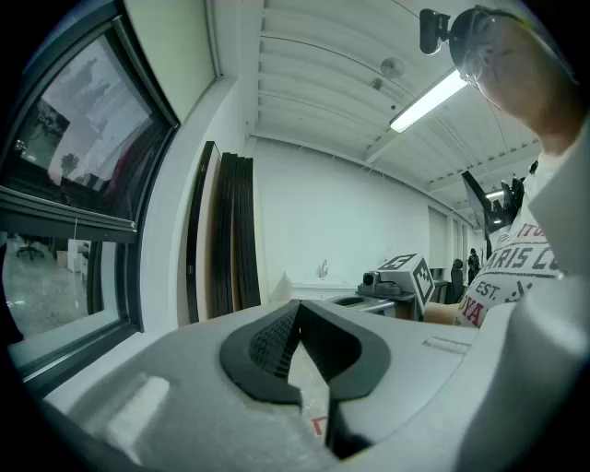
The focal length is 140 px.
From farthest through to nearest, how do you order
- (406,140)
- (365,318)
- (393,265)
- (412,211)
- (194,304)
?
(412,211) → (406,140) → (194,304) → (393,265) → (365,318)

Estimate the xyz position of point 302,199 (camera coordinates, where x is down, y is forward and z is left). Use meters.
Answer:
(-0.471, 1.888, -0.082)

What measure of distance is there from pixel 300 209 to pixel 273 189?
0.467 meters

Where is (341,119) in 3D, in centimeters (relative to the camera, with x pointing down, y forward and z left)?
(-150.9, 148.2, -58.8)

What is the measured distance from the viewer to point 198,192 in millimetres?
730

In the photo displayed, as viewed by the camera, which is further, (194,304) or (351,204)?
(351,204)

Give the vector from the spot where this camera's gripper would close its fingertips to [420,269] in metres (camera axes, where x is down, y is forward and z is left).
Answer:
(-0.002, 0.044, -0.166)

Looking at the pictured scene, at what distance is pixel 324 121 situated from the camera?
1.560 metres

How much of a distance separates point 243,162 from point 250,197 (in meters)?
0.285

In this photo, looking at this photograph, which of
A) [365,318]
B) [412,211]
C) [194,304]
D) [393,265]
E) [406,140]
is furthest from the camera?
[412,211]

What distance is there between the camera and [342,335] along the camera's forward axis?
6.3cm

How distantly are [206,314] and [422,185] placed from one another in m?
4.121

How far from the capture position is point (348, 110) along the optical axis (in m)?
1.323

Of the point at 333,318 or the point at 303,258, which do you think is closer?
the point at 333,318

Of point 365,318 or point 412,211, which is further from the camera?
point 412,211

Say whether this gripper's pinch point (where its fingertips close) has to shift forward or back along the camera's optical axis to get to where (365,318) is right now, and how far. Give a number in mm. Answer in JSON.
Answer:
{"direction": "back", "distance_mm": 39}

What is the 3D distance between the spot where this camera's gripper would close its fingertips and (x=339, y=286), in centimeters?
147.0

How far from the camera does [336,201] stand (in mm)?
1996

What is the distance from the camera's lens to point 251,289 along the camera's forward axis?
2.756ft

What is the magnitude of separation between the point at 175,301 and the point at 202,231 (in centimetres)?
47.4

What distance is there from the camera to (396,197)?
2.294m

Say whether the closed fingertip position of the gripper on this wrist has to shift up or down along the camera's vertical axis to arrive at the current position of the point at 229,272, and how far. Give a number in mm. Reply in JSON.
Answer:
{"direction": "down", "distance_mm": 204}

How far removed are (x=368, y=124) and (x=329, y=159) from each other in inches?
30.98

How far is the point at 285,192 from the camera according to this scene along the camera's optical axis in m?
1.849

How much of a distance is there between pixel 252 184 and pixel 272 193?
3.010 ft

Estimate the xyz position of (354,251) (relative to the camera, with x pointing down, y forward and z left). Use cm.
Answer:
(26.3, 196.0, -85.2)

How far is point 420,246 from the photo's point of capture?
2.313 meters
